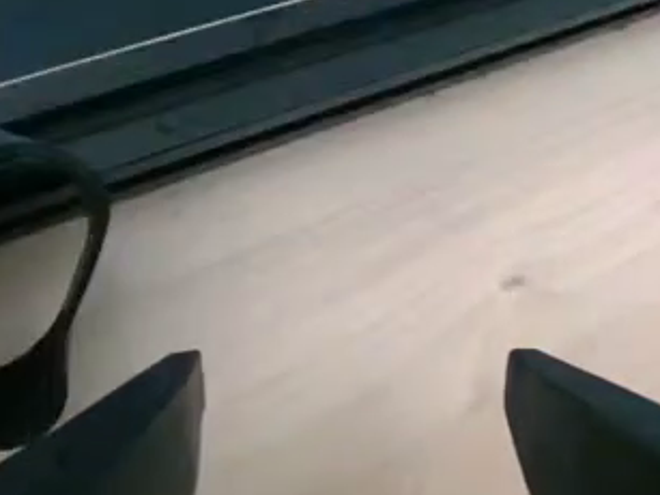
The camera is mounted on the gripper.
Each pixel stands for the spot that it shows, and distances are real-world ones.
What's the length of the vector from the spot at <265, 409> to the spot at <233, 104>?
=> Approx. 0.054 meters.
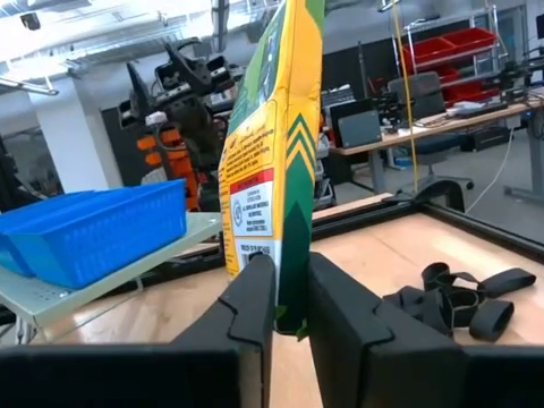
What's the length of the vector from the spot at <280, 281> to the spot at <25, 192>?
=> Approx. 0.674 meters.
